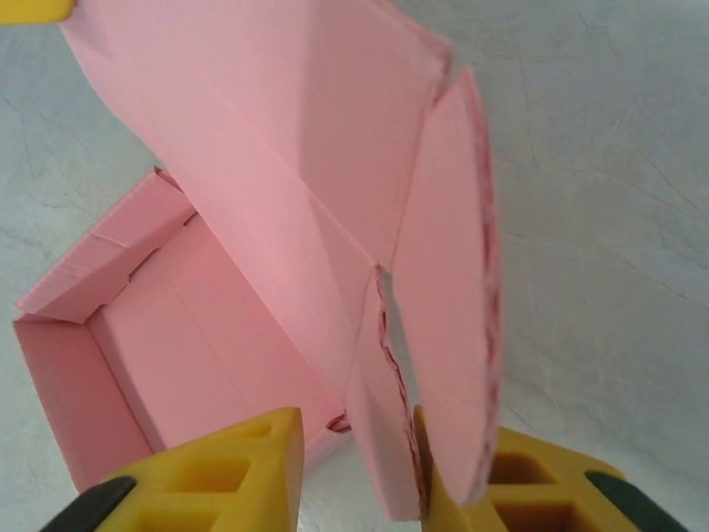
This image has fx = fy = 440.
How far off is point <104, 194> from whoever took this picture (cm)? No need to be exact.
Maybe 27 cm.
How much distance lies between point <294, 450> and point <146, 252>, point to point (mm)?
Estimated: 192 mm.
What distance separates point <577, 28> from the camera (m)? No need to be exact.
0.20 m, roughly.
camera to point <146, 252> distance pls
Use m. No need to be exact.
Roughly 0.24 m.
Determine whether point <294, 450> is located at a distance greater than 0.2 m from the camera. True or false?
False
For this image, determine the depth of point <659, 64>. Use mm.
I'd say 186 mm.
